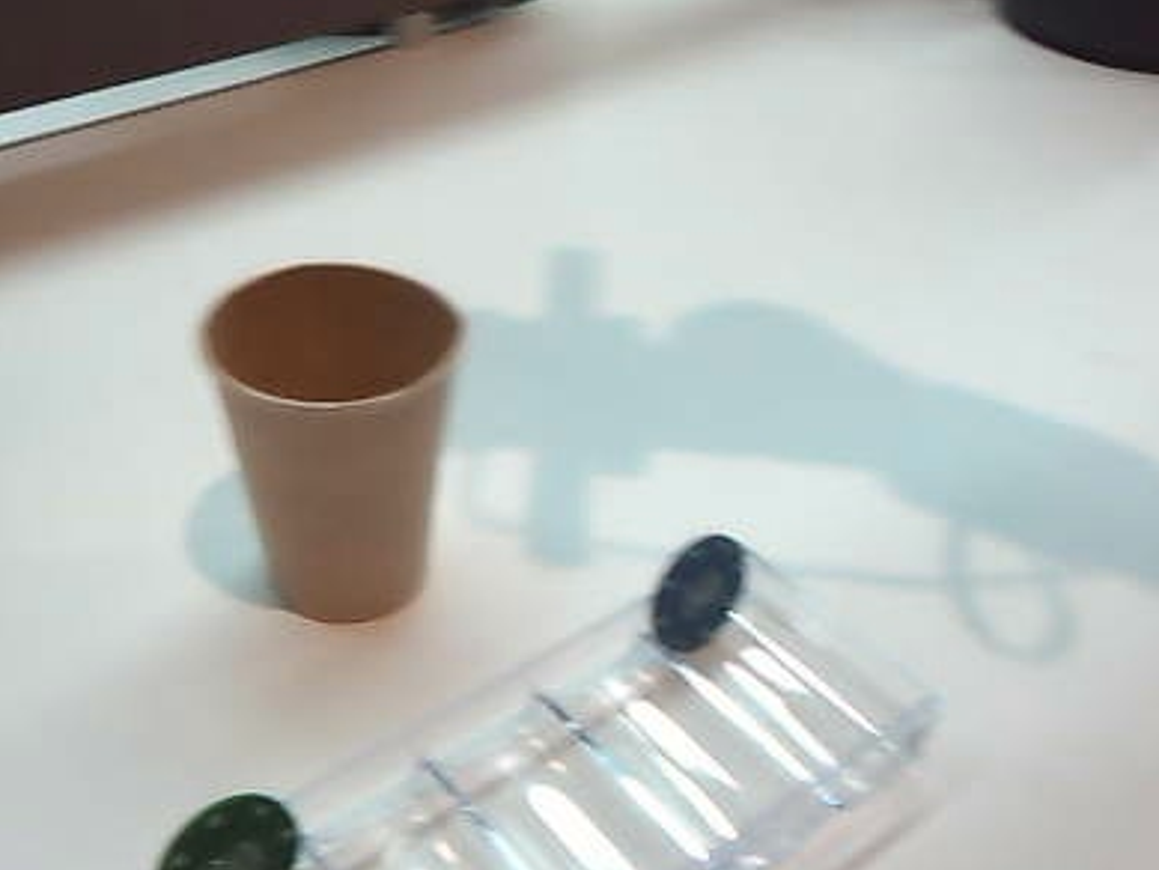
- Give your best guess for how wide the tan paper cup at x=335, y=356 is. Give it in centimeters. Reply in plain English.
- Width-wise, the tan paper cup at x=335, y=356 comes in at 6.1 cm.
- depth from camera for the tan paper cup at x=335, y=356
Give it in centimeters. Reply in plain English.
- The z-distance from the camera to the tan paper cup at x=335, y=356 is 42.2 cm.
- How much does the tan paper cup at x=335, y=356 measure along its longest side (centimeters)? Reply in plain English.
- End to end, the tan paper cup at x=335, y=356 spans about 10.5 cm.
